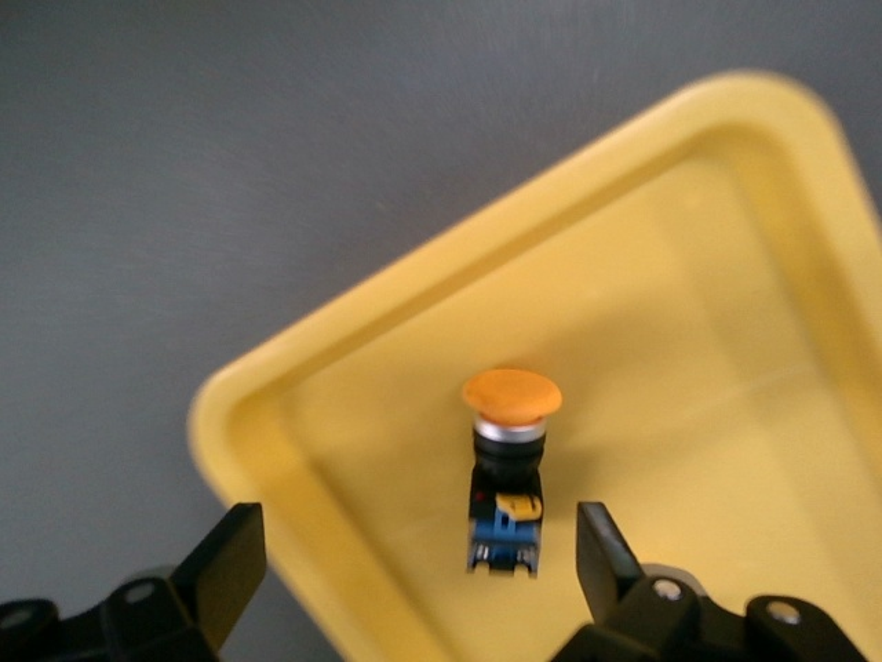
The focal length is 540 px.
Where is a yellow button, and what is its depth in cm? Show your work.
Pixel: (513, 399)
Endpoints: (463, 397), (561, 397)
Size in the image = 561 − 463 = 98 px
Actual size ≈ 3.9 cm
Distance = focal length × actual size ÷ size in the image = 540 × 3.9 ÷ 98 = 21.5 cm
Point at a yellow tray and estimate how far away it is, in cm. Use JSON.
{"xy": [684, 272], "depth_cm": 21.2}
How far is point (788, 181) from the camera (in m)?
0.178
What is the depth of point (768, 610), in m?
0.095
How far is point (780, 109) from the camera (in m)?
0.168
